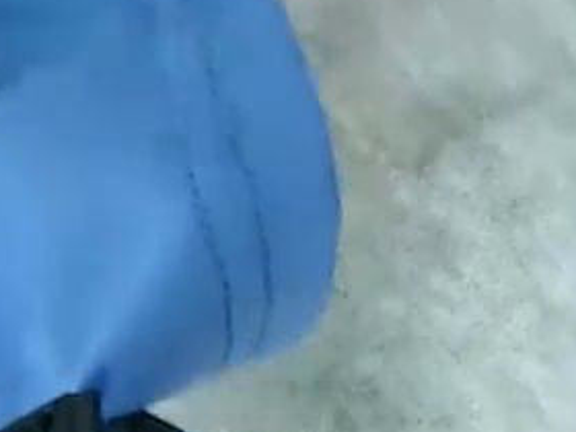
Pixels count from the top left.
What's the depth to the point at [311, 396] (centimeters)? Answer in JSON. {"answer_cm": 21.5}
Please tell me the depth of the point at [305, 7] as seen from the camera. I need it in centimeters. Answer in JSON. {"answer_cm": 17.1}
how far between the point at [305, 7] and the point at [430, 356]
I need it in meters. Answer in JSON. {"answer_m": 0.087}
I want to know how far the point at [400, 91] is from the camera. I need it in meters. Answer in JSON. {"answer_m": 0.184}
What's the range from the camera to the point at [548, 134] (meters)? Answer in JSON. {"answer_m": 0.196}
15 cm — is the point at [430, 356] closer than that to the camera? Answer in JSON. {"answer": false}
